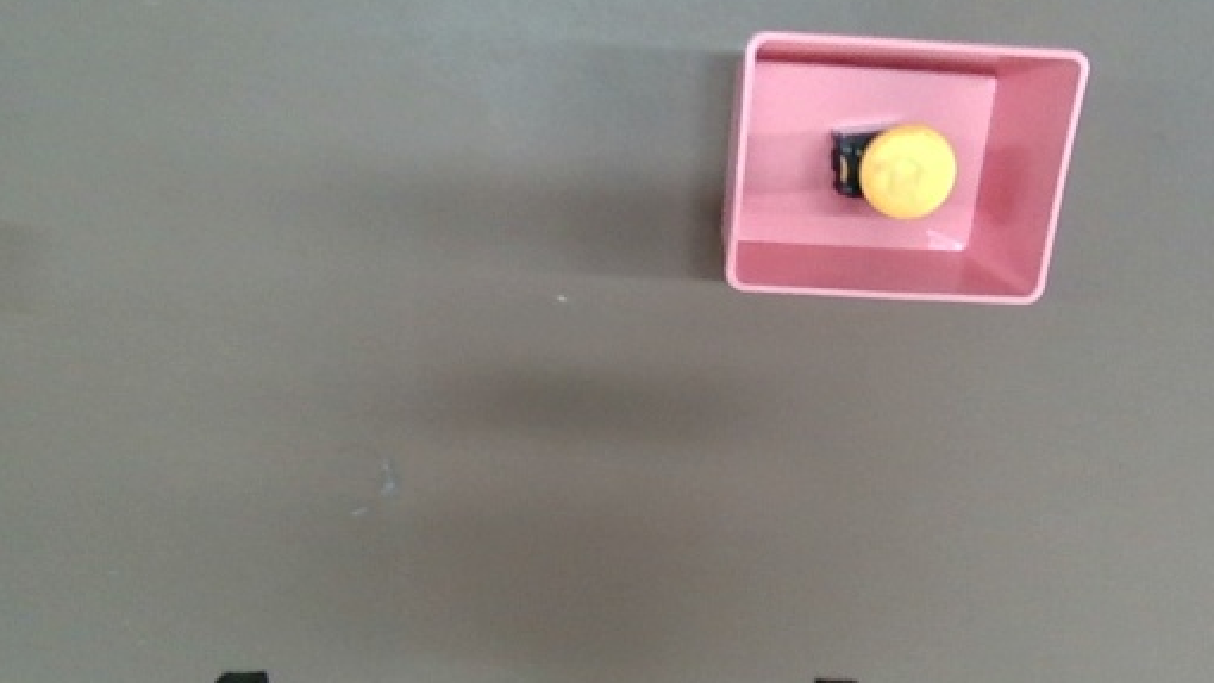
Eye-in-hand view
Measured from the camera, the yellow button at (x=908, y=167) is 14.9 inches away.
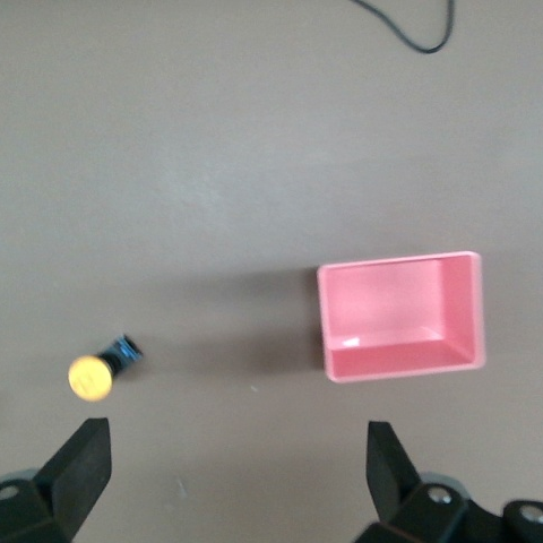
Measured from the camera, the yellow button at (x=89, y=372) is 15.2 inches away.
